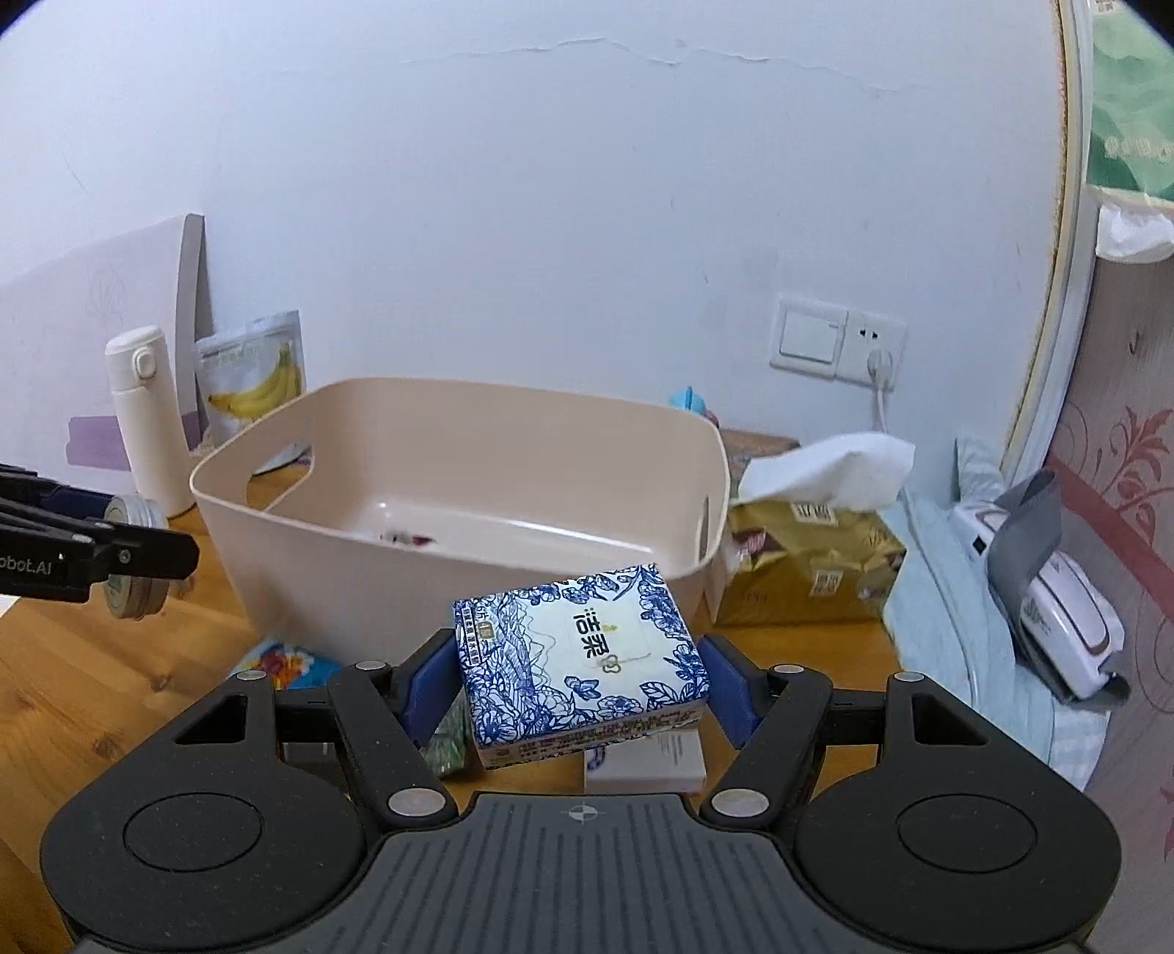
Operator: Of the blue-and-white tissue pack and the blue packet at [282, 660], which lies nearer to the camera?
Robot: The blue-and-white tissue pack
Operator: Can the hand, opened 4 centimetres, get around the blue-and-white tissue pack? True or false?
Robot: False
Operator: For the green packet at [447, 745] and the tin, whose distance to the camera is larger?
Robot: The green packet
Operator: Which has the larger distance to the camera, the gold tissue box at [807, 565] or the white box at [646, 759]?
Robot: The gold tissue box
